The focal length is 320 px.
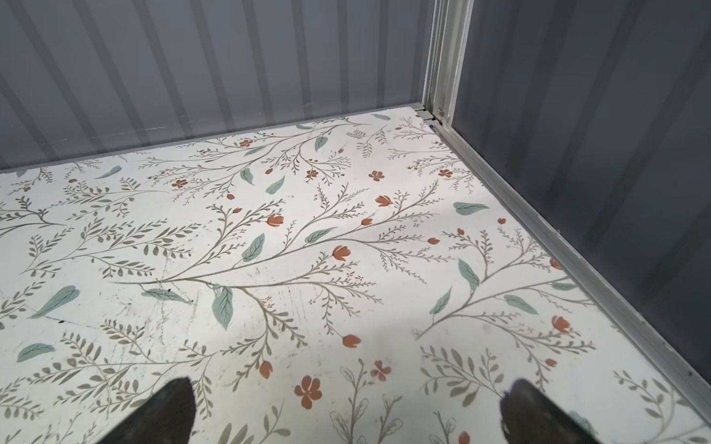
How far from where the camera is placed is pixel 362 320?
0.228 meters

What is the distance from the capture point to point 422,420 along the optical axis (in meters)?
0.184

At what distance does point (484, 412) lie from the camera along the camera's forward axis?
187 millimetres

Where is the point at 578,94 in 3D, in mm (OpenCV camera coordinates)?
(198, -106, 285)

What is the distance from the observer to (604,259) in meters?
0.291

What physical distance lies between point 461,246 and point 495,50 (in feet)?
0.804

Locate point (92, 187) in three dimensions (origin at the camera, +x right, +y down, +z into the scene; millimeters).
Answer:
(-285, -35, 340)

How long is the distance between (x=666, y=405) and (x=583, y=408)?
4.7cm

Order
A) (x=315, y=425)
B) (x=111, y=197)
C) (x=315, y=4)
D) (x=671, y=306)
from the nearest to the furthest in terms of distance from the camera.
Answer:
1. (x=315, y=425)
2. (x=671, y=306)
3. (x=111, y=197)
4. (x=315, y=4)

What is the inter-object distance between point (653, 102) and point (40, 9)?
0.561m

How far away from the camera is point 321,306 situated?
0.776 feet

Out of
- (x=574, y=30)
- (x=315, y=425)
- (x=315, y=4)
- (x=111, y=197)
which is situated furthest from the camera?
(x=315, y=4)

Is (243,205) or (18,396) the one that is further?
(243,205)

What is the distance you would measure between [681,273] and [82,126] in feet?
2.047

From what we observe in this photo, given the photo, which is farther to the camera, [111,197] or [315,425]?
[111,197]

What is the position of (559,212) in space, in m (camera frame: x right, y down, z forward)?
(0.207, -0.009, 0.329)

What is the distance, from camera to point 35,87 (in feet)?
1.175

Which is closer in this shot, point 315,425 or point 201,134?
point 315,425

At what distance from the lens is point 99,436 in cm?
18.0

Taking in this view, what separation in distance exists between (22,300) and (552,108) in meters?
0.483

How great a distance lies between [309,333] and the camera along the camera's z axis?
222mm

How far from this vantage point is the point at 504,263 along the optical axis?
0.260 metres

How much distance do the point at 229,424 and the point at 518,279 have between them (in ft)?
0.716
